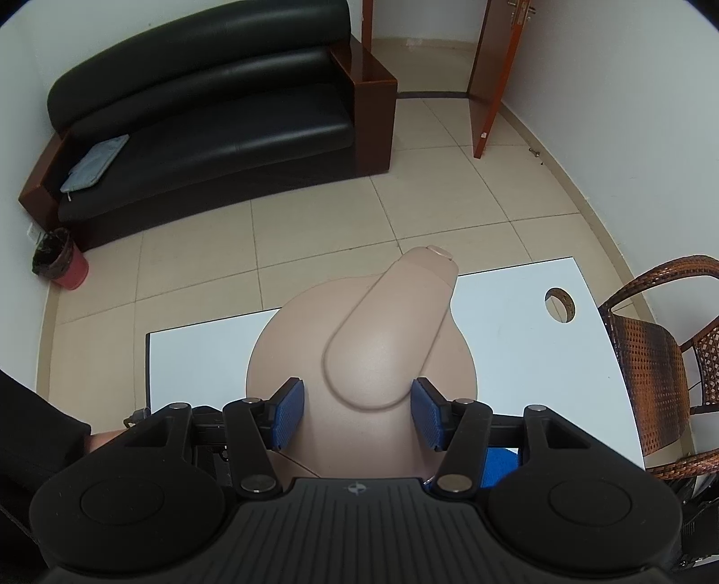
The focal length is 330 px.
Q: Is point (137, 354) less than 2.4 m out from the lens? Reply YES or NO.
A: YES.
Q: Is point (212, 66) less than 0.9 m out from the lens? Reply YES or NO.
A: NO.
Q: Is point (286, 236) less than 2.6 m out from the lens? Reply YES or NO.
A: YES.
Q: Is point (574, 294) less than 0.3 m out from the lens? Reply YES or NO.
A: NO.
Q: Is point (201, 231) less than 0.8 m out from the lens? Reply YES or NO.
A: NO.
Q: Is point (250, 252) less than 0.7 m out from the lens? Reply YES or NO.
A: NO.
